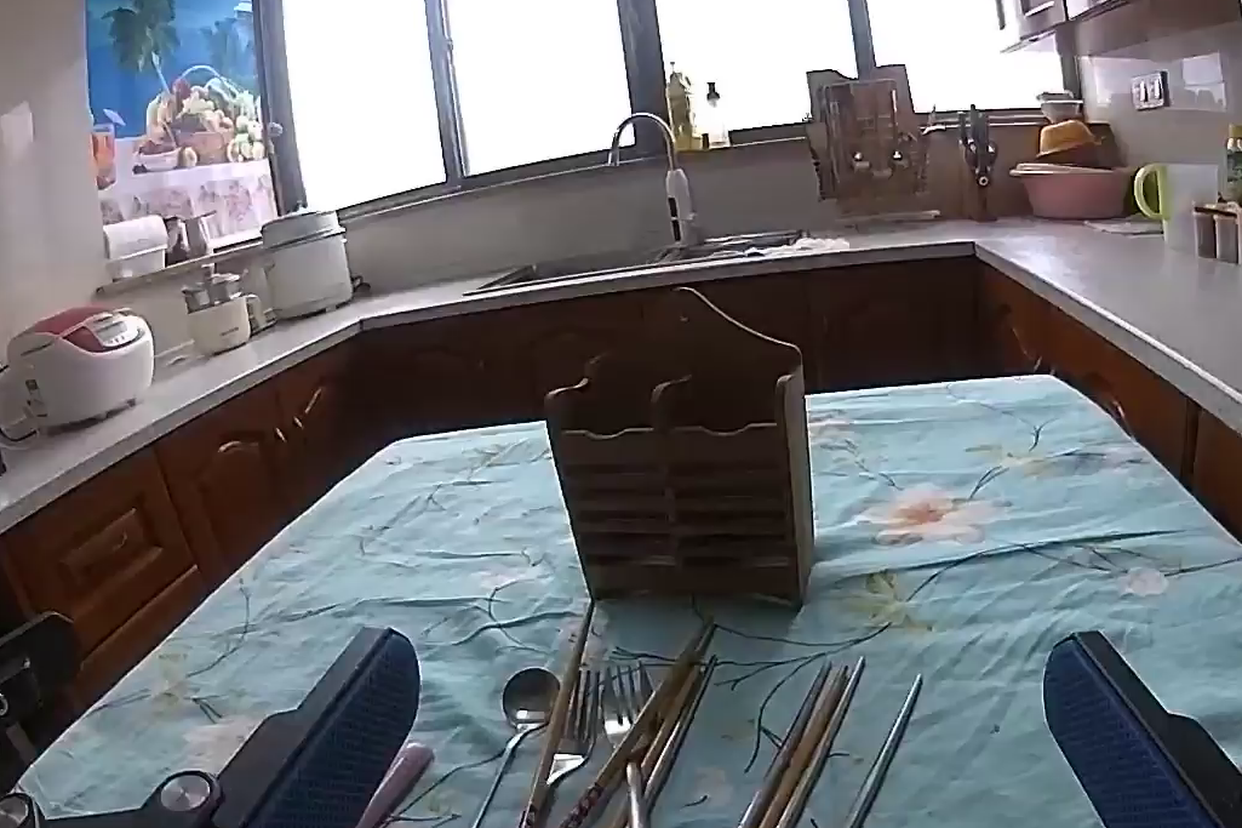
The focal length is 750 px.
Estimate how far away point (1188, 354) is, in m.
0.612
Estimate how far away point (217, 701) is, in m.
0.379
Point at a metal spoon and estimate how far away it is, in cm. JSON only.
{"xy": [528, 697], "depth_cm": 37.3}
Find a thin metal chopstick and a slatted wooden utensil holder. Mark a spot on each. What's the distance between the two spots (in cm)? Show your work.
Thin metal chopstick: pixel (757, 806), depth ≈ 29.2 cm
Slatted wooden utensil holder: pixel (684, 429), depth ≈ 42.1 cm
Offset across the image ≈ 16.5 cm
Depth offset = 42.1 - 29.2 = 12.9 cm
Total distance = √(offset across the image² + depth offset²) = √(16.5² + 12.9²) = 20.9 cm
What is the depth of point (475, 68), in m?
2.111
